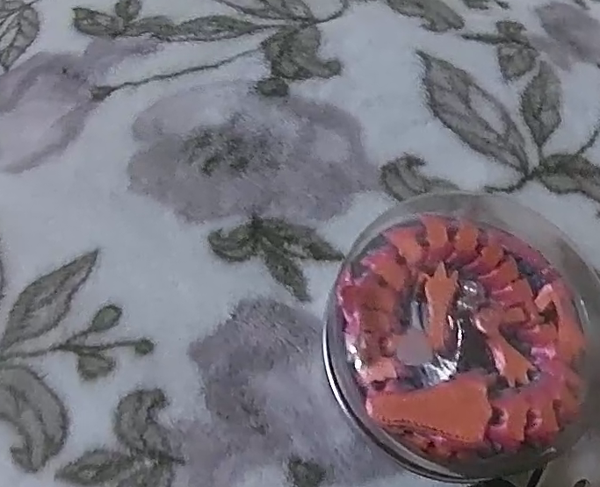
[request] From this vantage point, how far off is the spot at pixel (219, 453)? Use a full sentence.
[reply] The spot at pixel (219, 453) sits 12 centimetres from the camera.
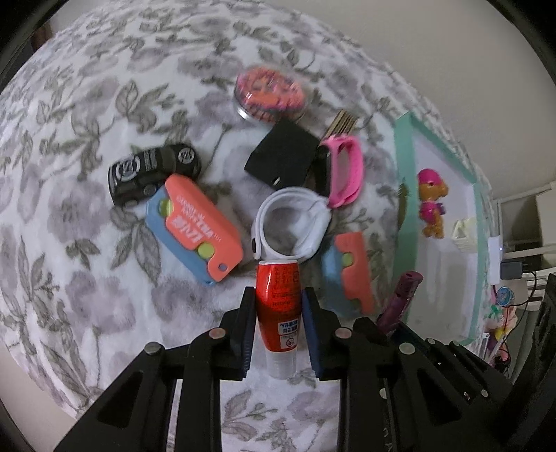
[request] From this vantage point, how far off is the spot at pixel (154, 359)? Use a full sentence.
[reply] The spot at pixel (154, 359) sits 6 centimetres from the camera.
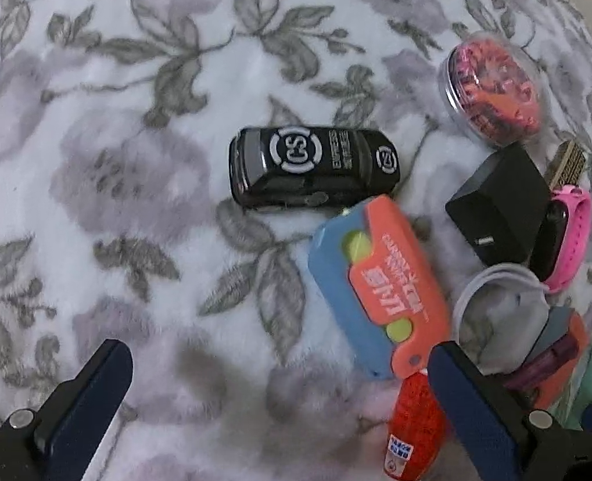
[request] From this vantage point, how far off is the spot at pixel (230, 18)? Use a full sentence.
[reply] The spot at pixel (230, 18) sits 16 centimetres from the camera.
